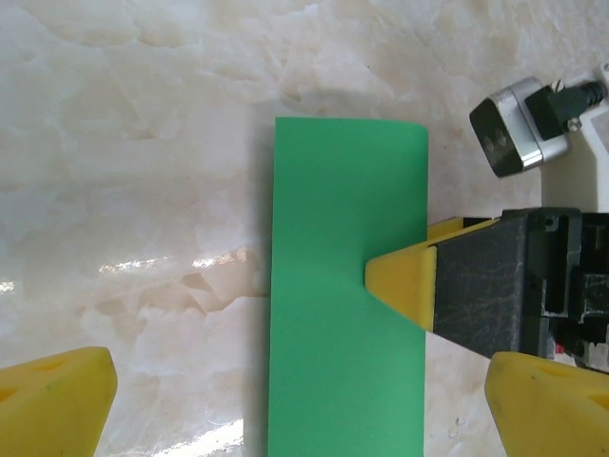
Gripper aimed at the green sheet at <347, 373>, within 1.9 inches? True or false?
False.
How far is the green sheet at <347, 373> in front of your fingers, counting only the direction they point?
2.5 inches.
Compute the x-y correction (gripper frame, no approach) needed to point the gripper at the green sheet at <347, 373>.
Right 0.9 inches / down 2.7 inches.
